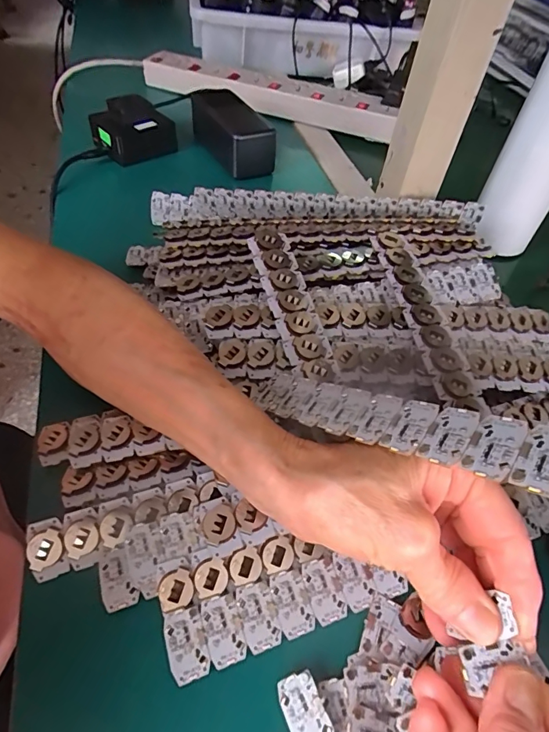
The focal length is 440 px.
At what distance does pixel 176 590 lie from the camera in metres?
0.22

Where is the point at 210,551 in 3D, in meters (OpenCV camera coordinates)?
(-0.034, 0.098, 0.231)

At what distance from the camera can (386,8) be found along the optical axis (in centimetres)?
65.8

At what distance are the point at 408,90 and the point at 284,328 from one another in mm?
218

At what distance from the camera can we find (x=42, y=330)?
0.905ft

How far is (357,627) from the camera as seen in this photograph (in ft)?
0.73

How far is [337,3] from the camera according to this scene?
2.184 feet

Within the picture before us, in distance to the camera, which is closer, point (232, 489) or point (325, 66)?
point (232, 489)

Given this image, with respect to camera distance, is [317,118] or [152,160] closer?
[152,160]

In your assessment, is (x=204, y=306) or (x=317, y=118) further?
(x=317, y=118)

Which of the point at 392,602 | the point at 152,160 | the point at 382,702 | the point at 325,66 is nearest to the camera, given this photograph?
the point at 382,702

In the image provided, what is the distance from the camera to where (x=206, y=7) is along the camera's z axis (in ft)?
2.10

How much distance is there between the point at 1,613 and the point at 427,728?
317 mm

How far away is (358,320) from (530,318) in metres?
0.14

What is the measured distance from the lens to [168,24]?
1054 millimetres

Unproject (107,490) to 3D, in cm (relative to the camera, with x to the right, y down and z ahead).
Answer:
(-9.5, 7.1, 25.0)

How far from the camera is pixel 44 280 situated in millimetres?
269

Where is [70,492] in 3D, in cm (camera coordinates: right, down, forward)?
(-11.5, 7.1, 24.7)

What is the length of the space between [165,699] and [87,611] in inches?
2.29

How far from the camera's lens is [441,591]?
18.3 cm

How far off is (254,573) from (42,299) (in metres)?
0.20

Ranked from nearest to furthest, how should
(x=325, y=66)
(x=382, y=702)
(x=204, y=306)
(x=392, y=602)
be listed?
(x=382, y=702) → (x=392, y=602) → (x=204, y=306) → (x=325, y=66)

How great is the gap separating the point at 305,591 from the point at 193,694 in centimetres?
6.9
